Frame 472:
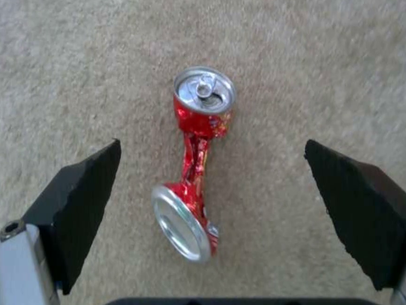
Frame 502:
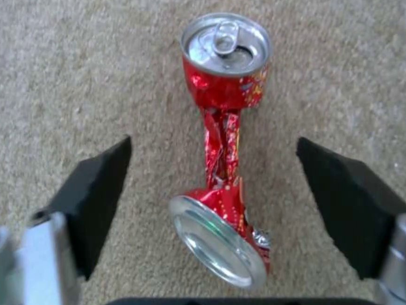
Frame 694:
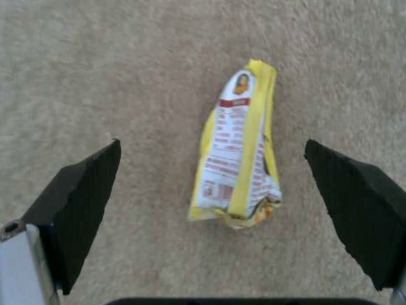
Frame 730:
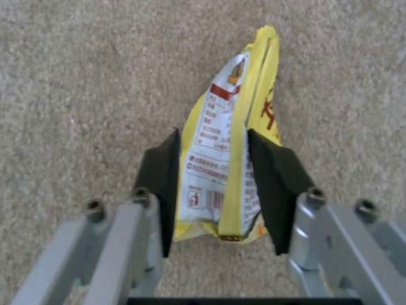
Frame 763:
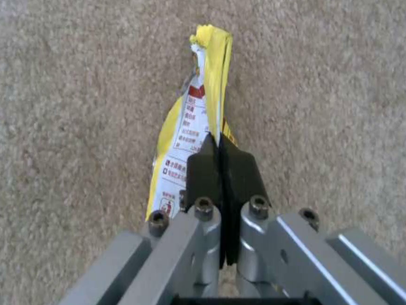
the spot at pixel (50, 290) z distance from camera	4.8 in
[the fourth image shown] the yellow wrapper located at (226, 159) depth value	4.9 in
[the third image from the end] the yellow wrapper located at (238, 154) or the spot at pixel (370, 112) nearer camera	The yellow wrapper located at (238, 154)
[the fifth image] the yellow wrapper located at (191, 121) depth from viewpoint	5.5 in
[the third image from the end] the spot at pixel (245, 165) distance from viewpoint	6.1 in
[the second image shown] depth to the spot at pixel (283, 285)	5.1 in
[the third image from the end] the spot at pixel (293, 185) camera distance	7.4 in
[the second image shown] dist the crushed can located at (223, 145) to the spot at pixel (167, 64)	2.5 in
